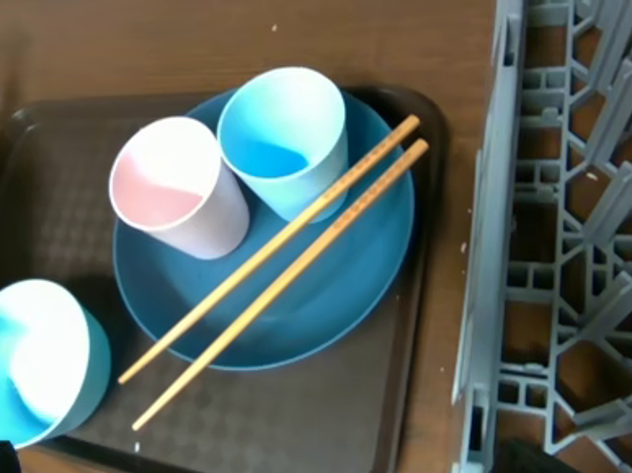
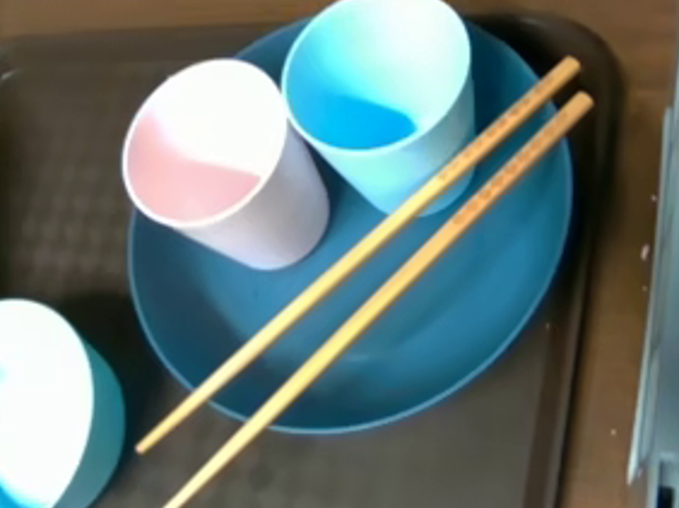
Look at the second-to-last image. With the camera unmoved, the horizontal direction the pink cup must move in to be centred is right.
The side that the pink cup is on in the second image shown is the left.
